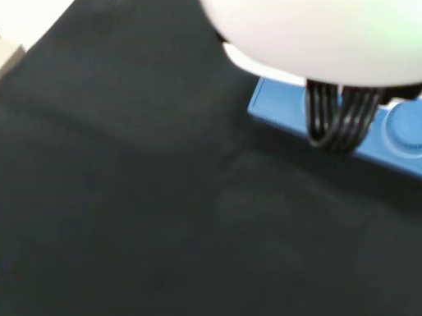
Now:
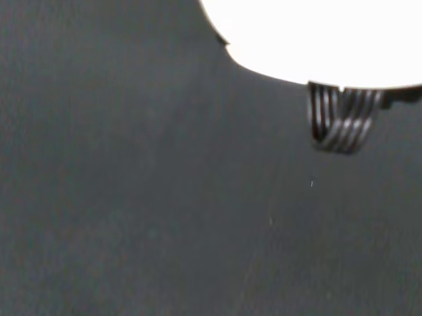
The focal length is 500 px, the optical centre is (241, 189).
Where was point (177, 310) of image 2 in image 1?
out of view
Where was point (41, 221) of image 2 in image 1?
out of view
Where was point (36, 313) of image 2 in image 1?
out of view
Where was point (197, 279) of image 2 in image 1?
out of view
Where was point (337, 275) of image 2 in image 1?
out of view
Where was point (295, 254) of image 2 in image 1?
out of view
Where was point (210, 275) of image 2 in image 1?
out of view
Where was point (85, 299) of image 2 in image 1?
out of view
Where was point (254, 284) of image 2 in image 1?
out of view
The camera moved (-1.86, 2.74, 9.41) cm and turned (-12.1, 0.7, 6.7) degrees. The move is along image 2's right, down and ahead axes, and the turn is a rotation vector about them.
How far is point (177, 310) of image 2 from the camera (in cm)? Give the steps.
Same point in image 1: out of view, so can't triangulate
Depth ≈ 24.3 cm
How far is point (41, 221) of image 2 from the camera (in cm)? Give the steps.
Same point in image 1: out of view, so can't triangulate
Depth ≈ 26.7 cm
